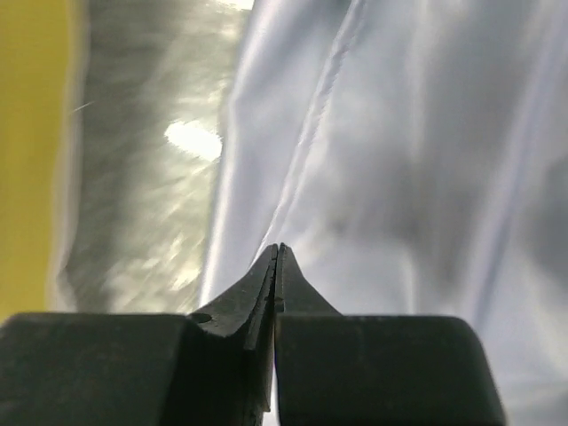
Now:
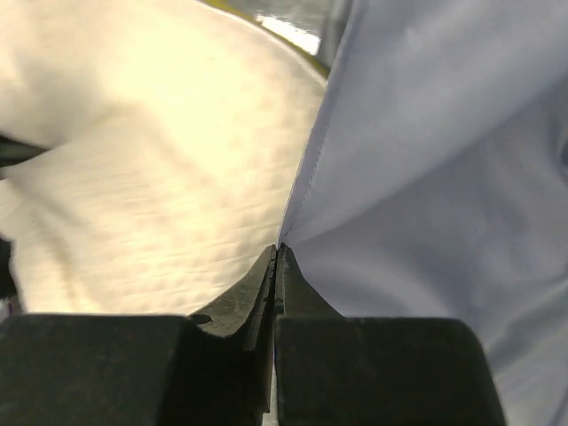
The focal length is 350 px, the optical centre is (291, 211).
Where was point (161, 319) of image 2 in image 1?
on the gripper
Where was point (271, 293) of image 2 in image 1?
on the gripper
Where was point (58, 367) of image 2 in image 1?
on the gripper
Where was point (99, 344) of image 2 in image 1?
on the gripper
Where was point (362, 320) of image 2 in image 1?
on the gripper
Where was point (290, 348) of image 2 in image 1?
on the gripper
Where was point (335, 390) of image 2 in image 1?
on the gripper
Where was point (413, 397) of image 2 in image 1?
on the gripper
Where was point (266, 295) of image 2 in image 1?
on the gripper
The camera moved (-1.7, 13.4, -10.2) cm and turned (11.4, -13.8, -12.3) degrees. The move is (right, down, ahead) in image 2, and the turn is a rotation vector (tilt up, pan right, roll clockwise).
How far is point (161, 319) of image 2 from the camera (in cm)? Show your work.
In image 1: it moves with the camera, so can't triangulate
Estimated depth ≈ 3.4 cm
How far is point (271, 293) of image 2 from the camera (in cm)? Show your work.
In image 1: it moves with the camera, so can't triangulate
Estimated depth ≈ 9.9 cm
